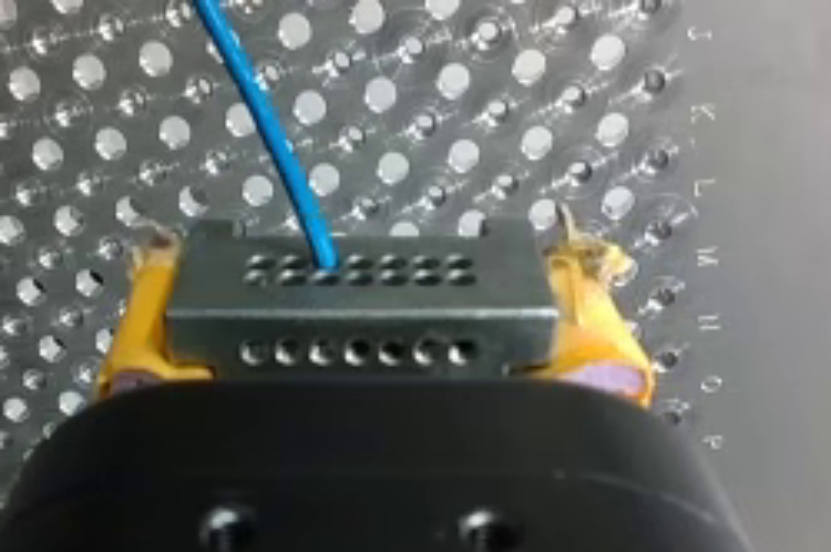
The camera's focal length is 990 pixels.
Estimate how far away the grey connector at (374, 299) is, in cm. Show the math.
Actual span ≈ 4.7 cm
Edges: (167, 299), (553, 299)
Span in the image = 553 − 167 = 386 px
Distance = focal length × actual span ÷ span in the image = 990 × 4.7 ÷ 386 = 12.1 cm
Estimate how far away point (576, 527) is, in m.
0.079
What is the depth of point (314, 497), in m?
0.083
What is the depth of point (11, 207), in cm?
30.6
